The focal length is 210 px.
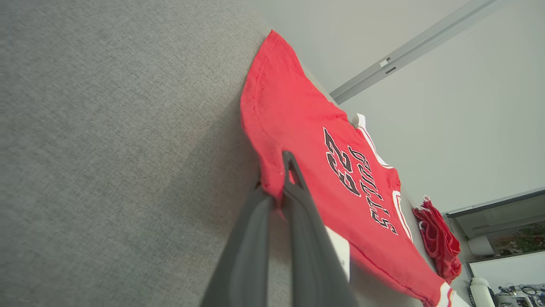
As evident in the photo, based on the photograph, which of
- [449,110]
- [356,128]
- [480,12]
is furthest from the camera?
[449,110]

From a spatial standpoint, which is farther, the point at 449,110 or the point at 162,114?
the point at 449,110

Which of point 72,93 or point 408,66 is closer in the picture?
point 72,93

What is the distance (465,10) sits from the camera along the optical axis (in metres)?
0.572

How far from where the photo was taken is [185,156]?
0.514 ft

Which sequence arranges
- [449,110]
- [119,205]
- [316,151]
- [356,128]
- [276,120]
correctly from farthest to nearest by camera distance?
1. [449,110]
2. [356,128]
3. [316,151]
4. [276,120]
5. [119,205]

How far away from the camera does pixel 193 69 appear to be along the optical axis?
19.3 centimetres

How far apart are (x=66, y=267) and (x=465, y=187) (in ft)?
4.682

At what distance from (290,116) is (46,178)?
21.5 cm

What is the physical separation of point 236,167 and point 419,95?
84.7 centimetres

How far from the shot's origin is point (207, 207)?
15.5 centimetres

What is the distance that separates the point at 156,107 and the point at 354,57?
72.5 cm

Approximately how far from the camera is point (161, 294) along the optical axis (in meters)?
0.119

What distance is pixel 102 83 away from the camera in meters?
0.135

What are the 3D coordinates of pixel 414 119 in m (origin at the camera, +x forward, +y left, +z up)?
(0.830, -0.569, 0.104)

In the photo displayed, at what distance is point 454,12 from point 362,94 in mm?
345

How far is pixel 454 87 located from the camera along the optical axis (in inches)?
28.46

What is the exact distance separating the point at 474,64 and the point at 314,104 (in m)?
0.718

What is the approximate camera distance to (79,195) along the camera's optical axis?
0.357 ft

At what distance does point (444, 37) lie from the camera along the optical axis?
62.8 centimetres

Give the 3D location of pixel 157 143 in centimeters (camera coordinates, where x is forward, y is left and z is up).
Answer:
(14.6, 8.2, 0.1)

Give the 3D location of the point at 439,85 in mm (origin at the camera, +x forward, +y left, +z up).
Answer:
(730, -597, 213)

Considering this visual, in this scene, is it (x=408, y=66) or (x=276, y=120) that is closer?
(x=276, y=120)
